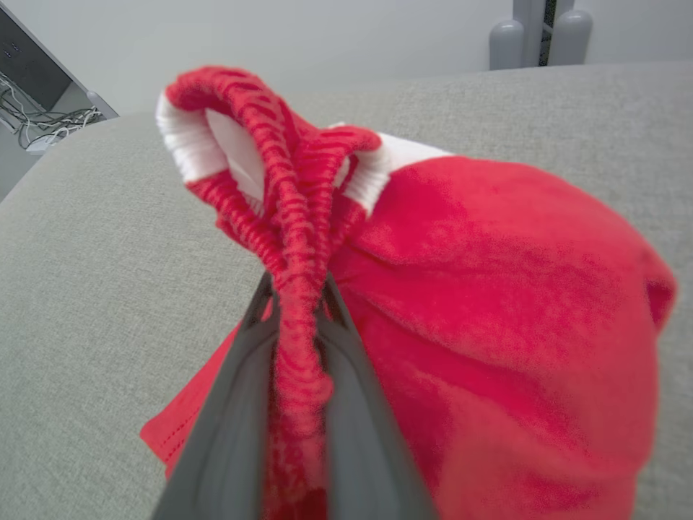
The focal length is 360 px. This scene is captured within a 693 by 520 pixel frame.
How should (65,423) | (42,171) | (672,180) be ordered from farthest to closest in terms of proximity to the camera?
1. (42,171)
2. (65,423)
3. (672,180)

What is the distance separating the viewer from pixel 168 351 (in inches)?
7.40

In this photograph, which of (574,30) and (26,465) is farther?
(574,30)

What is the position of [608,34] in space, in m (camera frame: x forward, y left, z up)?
(0.431, -0.306, 0.265)

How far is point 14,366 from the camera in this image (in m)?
0.223

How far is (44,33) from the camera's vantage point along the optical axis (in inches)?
26.89

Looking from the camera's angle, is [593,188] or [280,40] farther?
[280,40]

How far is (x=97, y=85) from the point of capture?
79.7cm

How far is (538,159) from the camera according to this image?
18.7cm

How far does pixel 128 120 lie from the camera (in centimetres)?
39.4

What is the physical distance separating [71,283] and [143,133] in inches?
7.53

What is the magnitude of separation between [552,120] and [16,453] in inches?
14.59

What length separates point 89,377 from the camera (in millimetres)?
196

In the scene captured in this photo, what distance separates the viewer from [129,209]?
0.906 ft

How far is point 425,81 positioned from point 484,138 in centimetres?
9.3

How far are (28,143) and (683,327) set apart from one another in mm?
2195

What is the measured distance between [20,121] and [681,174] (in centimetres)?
222.9

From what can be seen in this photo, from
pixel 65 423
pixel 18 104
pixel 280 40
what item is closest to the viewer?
pixel 65 423

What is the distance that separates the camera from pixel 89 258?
25.7 centimetres

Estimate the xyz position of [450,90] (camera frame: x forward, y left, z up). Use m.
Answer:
(0.249, -0.071, 0.117)

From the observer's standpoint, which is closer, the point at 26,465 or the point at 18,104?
the point at 26,465

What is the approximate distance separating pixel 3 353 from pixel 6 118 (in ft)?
6.410

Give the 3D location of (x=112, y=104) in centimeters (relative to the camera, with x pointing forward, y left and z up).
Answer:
(85.1, 62.1, 41.6)
